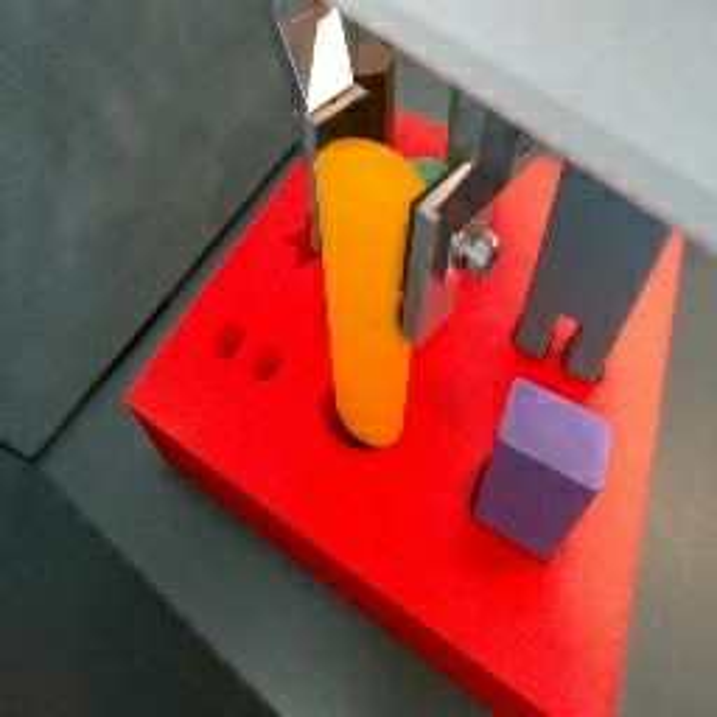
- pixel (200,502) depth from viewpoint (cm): 24.5
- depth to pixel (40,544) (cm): 18.9
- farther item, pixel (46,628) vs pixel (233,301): pixel (233,301)
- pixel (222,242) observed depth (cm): 34.1
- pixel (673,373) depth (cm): 26.2
